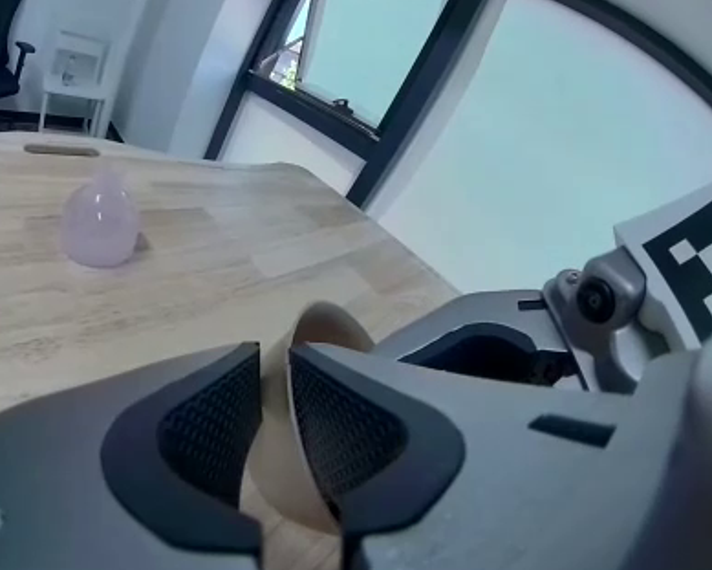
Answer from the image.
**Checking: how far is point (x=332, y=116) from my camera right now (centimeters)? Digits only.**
102.3

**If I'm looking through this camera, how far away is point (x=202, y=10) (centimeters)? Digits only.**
77.7

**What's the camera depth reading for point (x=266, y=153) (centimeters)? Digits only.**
124.4

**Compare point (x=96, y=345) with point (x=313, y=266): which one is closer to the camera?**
point (x=96, y=345)

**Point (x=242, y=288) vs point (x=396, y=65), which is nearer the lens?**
point (x=242, y=288)

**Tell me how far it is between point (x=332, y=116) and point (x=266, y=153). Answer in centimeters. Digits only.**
43.2

